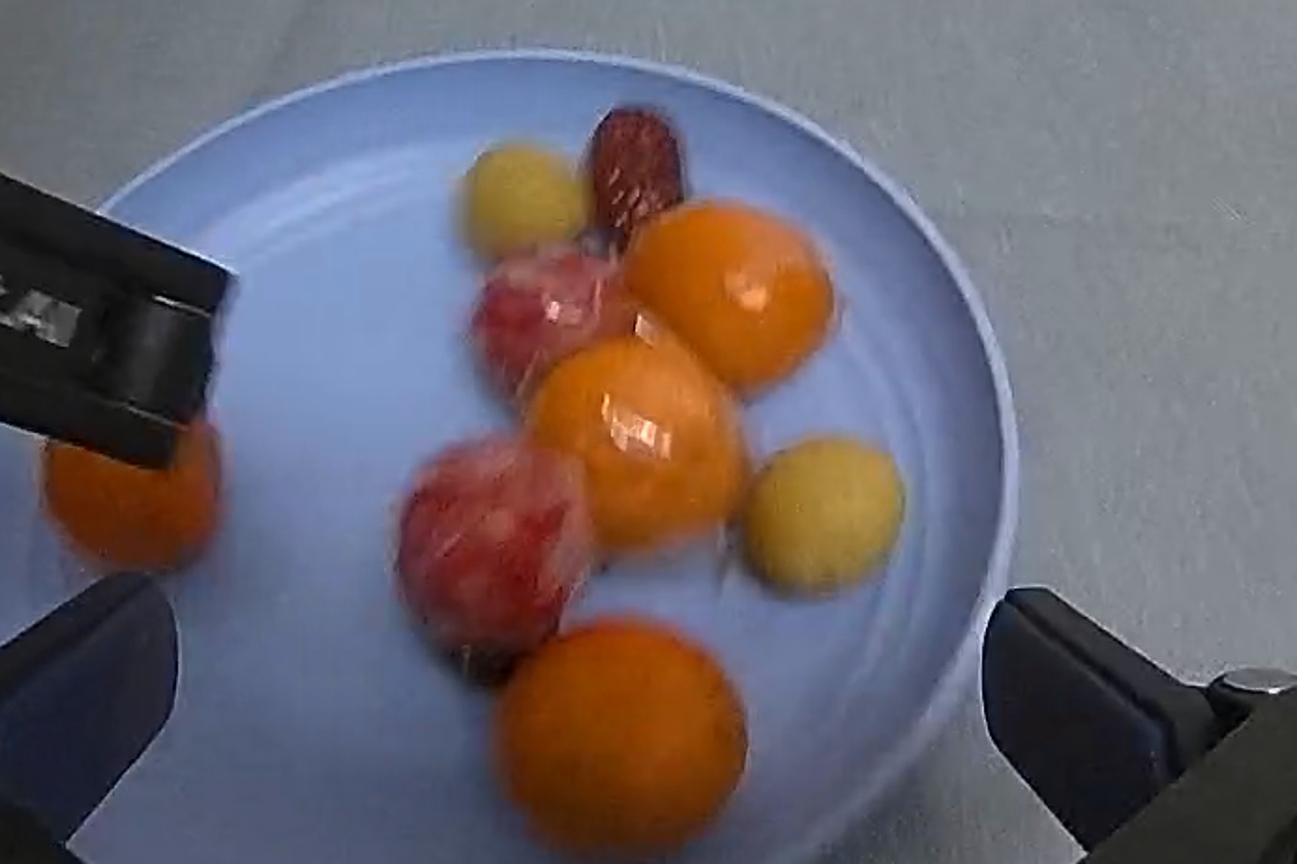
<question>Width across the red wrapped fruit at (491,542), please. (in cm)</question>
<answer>3</answer>
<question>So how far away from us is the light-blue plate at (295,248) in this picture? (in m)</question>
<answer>0.30</answer>
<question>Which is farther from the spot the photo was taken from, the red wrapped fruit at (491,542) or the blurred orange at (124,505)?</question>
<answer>blurred orange</answer>
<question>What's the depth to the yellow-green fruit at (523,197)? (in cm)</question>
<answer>29</answer>
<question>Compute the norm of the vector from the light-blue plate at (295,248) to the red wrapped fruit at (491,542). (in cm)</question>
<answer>11</answer>
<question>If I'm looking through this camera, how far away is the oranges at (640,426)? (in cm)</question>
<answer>22</answer>
